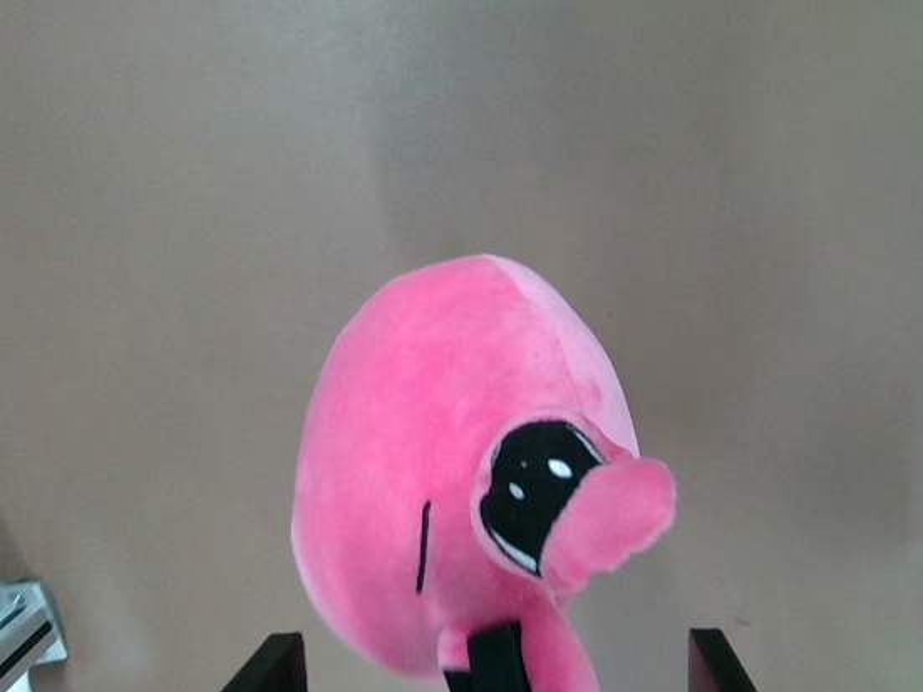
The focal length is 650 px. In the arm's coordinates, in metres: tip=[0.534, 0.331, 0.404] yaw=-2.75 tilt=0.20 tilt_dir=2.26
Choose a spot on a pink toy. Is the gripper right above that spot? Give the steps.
Pink toy: at (474, 478)
Spot straight below the gripper: (497, 625)
Gap right in the image ≈ -0.004 m
Gap up in the image ≈ 0.042 m
Image right, in the arm's axes = (cos(yaw), sin(yaw)) = (cos(-2.75), sin(-2.75)) = (-0.924, -0.382)
Image up, in the arm's axes = (-sin(yaw), cos(yaw)) = (0.382, -0.924)
Move = gap right × image right + gap up × image up = -0.004 × (-0.924, -0.382) + 0.042 × (0.382, -0.924) = (0.020, -0.037) m
New position = tip + move = (0.534, 0.331) + (0.020, -0.037) = (0.554, 0.294) m
Distance to move = √(0.020² + (-0.037)²) = 0.042 m
Lined up (within 0.02 m)? 0.042 ≥ 0.02, so no
